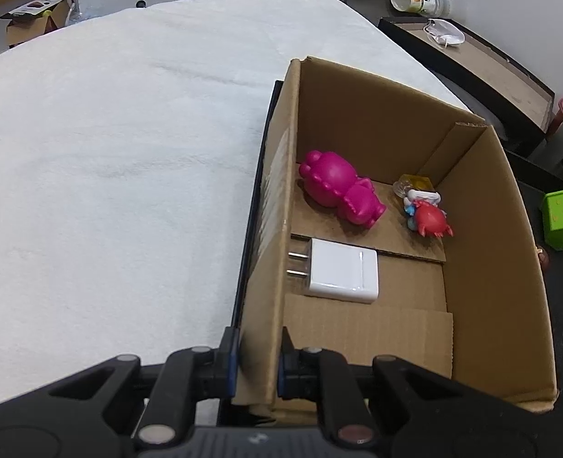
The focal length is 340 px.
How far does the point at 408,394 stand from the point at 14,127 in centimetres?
37.4

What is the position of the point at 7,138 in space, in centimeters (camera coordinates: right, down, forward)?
(-26.3, -9.5, 24.4)

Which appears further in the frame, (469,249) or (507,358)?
(469,249)

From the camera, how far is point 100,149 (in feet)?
0.833

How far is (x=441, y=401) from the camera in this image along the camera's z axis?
62mm

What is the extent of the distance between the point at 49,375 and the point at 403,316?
22.7 centimetres

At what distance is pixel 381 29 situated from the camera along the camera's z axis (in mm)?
507

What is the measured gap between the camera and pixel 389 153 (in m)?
0.245

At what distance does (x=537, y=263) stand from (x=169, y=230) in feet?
0.765

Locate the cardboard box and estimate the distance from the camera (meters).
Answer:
(490, 246), 0.193 meters

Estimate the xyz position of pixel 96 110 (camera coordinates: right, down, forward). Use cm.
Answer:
(-17.3, -11.6, 27.7)

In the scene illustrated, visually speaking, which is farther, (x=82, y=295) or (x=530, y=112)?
(x=530, y=112)

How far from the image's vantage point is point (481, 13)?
0.662 metres

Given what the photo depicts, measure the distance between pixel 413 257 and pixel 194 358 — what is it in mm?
192

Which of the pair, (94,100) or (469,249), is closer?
(469,249)

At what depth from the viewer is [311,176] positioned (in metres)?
0.223

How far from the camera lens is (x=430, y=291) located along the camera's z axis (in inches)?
8.99

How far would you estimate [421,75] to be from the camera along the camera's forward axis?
16.40 inches
